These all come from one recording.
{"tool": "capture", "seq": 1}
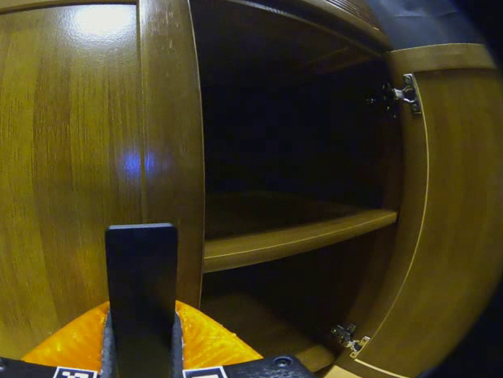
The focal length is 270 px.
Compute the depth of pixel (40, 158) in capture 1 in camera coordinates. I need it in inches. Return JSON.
{"answer_in": 3.7}
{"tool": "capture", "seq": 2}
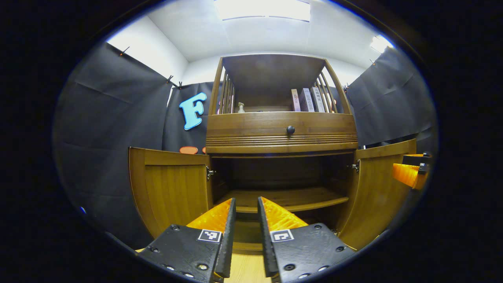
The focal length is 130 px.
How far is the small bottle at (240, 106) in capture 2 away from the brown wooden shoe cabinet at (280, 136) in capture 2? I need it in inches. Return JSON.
{"answer_in": 17.2}
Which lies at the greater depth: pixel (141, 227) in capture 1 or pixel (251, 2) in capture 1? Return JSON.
{"answer": "pixel (251, 2) in capture 1"}
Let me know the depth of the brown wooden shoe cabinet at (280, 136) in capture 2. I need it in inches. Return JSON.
{"answer_in": 14.3}
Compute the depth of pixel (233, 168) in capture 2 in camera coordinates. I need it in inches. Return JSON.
{"answer_in": 26.9}
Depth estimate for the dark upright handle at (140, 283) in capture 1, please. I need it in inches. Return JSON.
{"answer_in": 3.7}
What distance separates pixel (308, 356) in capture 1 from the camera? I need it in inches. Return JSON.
{"answer_in": 13.3}
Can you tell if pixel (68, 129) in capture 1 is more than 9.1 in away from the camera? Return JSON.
{"answer": false}
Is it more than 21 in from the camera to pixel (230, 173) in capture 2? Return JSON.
{"answer": true}
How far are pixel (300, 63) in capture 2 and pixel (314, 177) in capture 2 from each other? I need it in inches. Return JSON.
{"answer_in": 29.0}
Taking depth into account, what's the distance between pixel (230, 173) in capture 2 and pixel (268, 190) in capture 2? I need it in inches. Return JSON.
{"answer_in": 9.0}
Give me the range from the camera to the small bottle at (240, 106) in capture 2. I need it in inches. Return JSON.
{"answer_in": 28.0}
